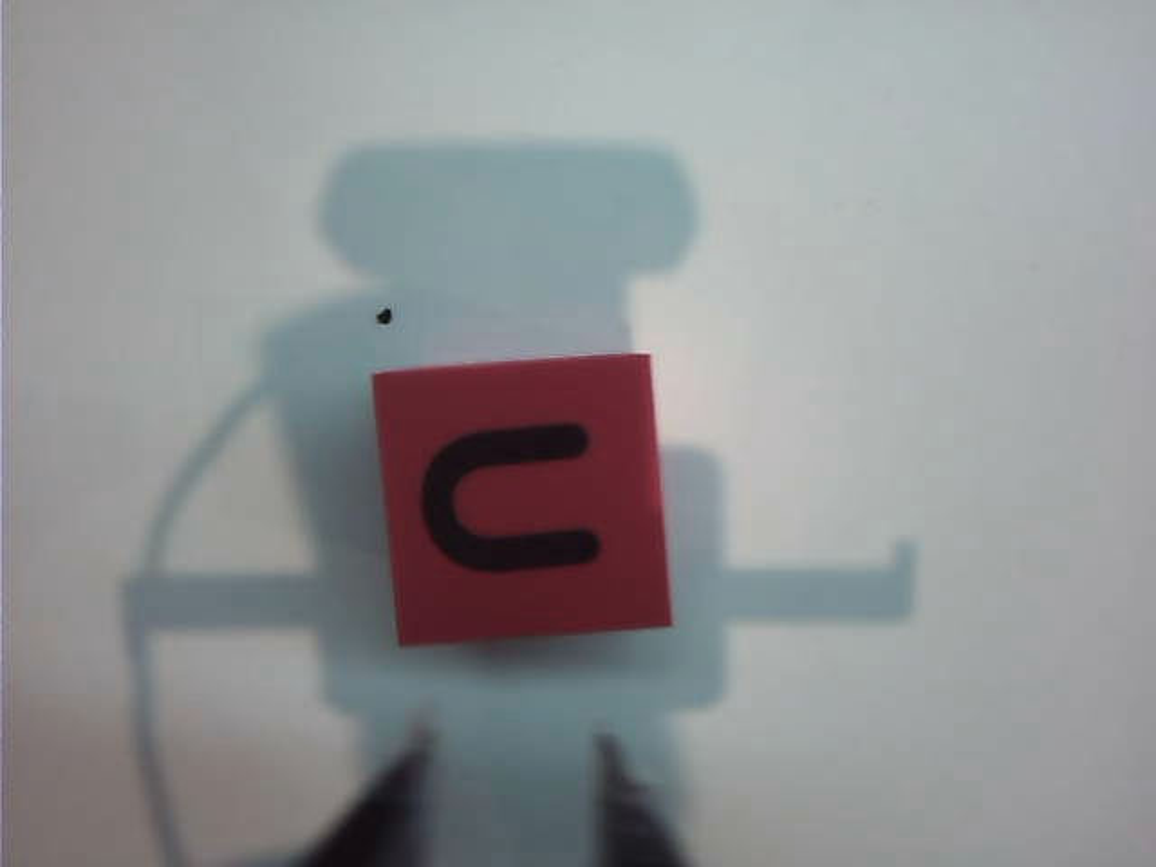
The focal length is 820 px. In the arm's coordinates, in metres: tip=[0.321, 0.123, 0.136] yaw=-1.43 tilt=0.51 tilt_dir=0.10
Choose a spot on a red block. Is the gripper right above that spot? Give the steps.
Red block: at (519, 465)
Going straight down, the gripper lands at: (536, 622)
Gap right in the picture ≈ -0.003 m
Gap up in the picture ≈ 0.029 m
Picture right, in the arm's axes = (cos(yaw), sin(yaw)) = (cos(-1.43), sin(-1.43)) = (0.140, -0.990)
Picture up, in the arm's axes = (-sin(yaw), cos(yaw)) = (0.990, 0.140)
Move = gap right × picture right + gap up × picture up = -0.003 × (0.140, -0.990) + 0.029 × (0.990, 0.140) = (0.028, 0.007) m
Goal = tip + move = (0.321, 0.123) + (0.028, 0.007) = (0.349, 0.130) m
Length of the move = √(0.028² + 0.007²) = 0.029 m
Lined up (within 0.02 m)? 0.029 ≥ 0.02, so no
